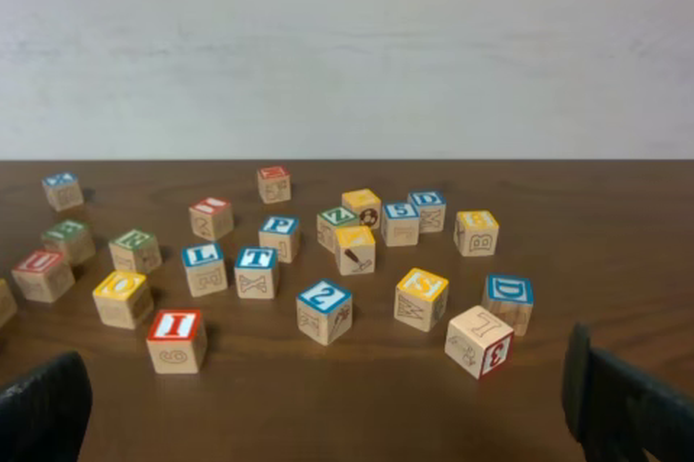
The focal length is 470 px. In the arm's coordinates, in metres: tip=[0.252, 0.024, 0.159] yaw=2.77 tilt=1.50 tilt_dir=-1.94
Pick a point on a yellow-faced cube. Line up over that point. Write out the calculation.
Yellow-faced cube: at (122, 297)
Where the gripper would land: below the image
Error right in the image ≈ -0.153 m
Error up in the image ≈ 0.205 m
Image right, in the arm's axes = (cos(yaw), sin(yaw)) = (cos(2.77), sin(2.77)) = (-0.932, 0.363)
Image up, in the arm's axes = (-sin(yaw), cos(yaw)) = (-0.363, -0.932)
Move = error right × image right + error up × image up = -0.153 × (-0.932, 0.363) + 0.205 × (-0.363, -0.932) = (0.068, -0.247) m
Goal = tip + move = (0.252, 0.024) + (0.068, -0.247) = (0.320, -0.223) m
Distance to move = √(0.068² + (-0.247)²) = 0.256 m
Lined up before moving (within 0.02 m)? 0.256 ≥ 0.02, so no
